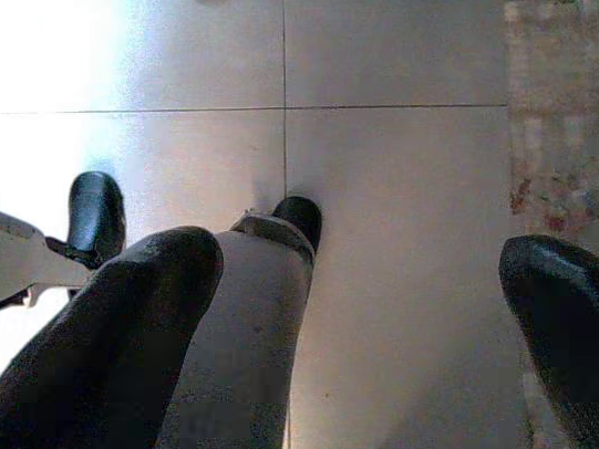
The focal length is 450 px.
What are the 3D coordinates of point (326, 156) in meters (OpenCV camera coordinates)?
(0.036, -0.092, 0.597)

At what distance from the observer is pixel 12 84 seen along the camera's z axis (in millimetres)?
621

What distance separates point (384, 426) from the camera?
2.058 ft

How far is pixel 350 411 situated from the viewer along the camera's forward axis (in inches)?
24.74

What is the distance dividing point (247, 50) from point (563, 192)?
0.470m

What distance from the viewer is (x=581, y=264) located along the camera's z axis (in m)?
0.076

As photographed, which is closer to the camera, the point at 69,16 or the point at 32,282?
the point at 32,282

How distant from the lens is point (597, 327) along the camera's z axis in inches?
2.71

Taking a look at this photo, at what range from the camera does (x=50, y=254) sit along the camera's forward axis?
1.481 feet

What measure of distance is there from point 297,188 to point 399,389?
0.311 m

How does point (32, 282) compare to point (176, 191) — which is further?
point (176, 191)

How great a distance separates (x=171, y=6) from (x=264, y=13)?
4.96 inches

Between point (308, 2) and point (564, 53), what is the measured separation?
351 mm

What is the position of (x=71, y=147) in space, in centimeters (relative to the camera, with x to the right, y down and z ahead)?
(-31.1, -10.6, 62.0)

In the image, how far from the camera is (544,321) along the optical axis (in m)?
0.083

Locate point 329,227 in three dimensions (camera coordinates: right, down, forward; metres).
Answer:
(0.041, 0.003, 0.606)

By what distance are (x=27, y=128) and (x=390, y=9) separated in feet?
1.704

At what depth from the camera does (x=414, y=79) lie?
0.582 meters

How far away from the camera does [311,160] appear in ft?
1.965
